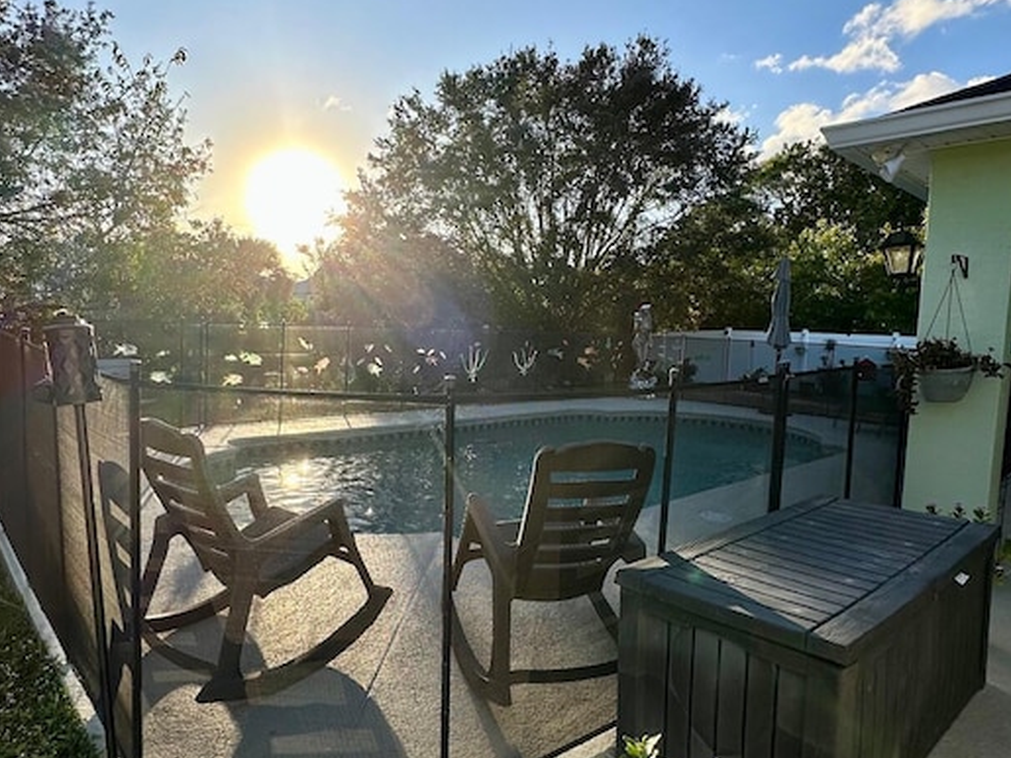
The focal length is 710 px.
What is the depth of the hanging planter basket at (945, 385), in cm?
423.4
